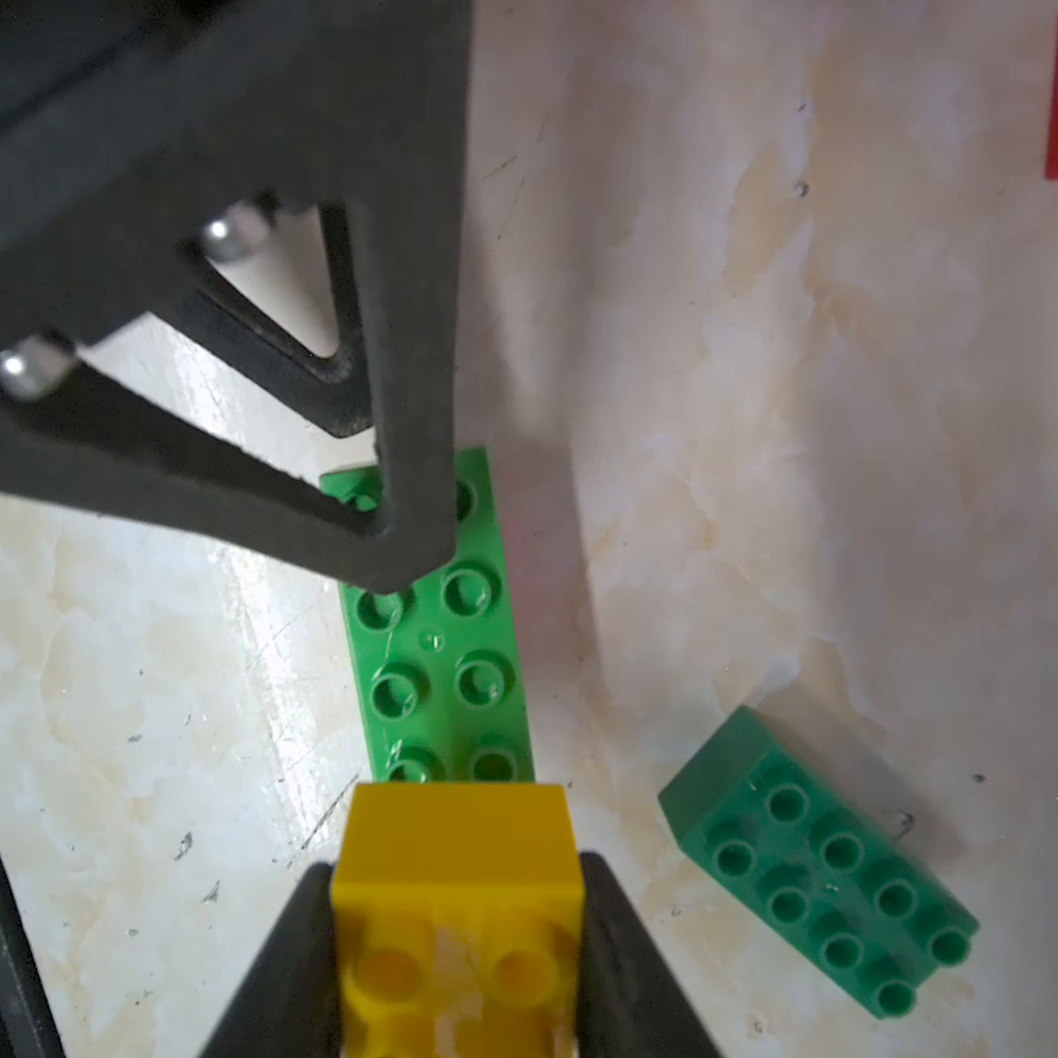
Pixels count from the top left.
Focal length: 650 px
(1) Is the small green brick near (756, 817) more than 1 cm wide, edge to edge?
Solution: yes
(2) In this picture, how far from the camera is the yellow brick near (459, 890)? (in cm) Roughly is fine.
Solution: Around 8 cm.
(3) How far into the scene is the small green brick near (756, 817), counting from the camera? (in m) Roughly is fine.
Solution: Estimated at 0.15 m.
